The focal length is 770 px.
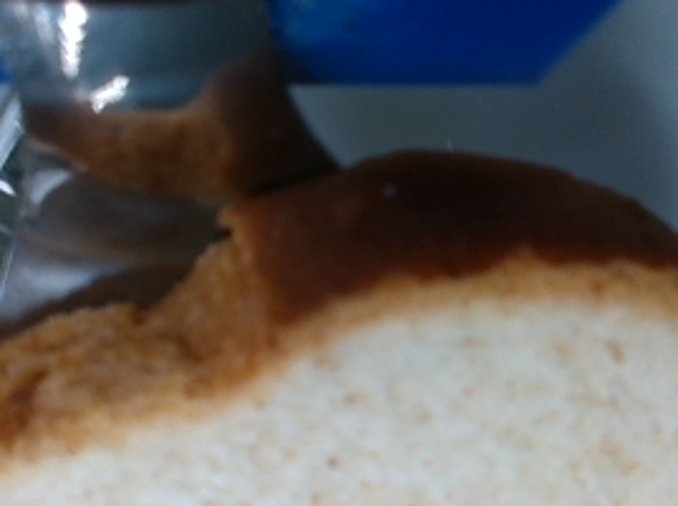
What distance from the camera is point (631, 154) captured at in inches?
5.95

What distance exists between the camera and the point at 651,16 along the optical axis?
137 mm

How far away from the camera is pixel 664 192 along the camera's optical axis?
156 millimetres

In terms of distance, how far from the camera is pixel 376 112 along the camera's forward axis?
0.140m

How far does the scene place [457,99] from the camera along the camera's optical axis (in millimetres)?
141

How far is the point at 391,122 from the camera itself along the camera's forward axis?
0.141 m

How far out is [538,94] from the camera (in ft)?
0.467

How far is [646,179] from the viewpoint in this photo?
0.506ft

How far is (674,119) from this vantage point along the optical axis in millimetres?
148

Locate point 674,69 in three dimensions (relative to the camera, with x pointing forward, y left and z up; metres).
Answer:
(0.143, -0.063, 0.034)

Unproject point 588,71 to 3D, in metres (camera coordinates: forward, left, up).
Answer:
(0.142, -0.046, 0.033)
